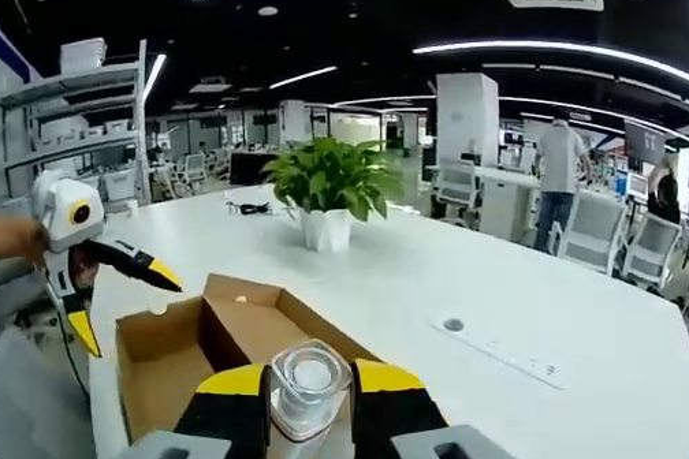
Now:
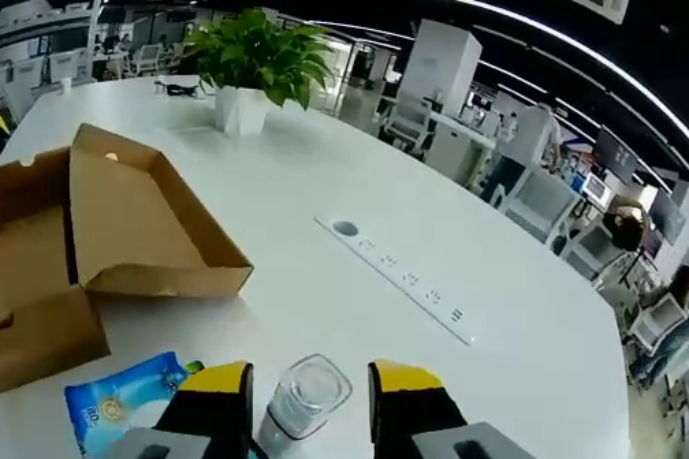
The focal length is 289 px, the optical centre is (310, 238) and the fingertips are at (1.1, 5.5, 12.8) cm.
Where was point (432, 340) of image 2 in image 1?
[537, 397]
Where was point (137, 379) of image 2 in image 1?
out of view
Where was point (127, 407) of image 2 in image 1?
out of view
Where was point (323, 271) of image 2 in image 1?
[449, 366]
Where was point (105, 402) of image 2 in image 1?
out of view
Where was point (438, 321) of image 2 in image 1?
[539, 380]
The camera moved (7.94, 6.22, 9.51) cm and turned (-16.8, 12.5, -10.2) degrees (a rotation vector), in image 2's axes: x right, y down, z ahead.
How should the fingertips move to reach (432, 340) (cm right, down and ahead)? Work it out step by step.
Match in image 1: (537, 397)
Lens distortion: too large to triangulate
Estimated depth ≈ 30.3 cm
Right of the camera ≈ 14.4 cm
Down from the camera ≈ 12.1 cm
From the fingertips = (right, down, depth) − fingertips = (14.4, 12.1, 30.3) − (1.1, 5.5, 12.8) = (13.3, 6.6, 17.5) cm
Is that point where the fingertips would close? no
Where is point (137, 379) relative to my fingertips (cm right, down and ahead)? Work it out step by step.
Match in image 1: out of view, so can't triangulate
Estimated depth ≈ 16.2 cm
Right of the camera ≈ -12.4 cm
Down from the camera ≈ 10.1 cm
From the fingertips = (right, down, depth) − fingertips = (-12.4, 10.1, 16.2) − (1.1, 5.5, 12.8) = (-13.5, 4.6, 3.4) cm
Is that point where the fingertips would close? no
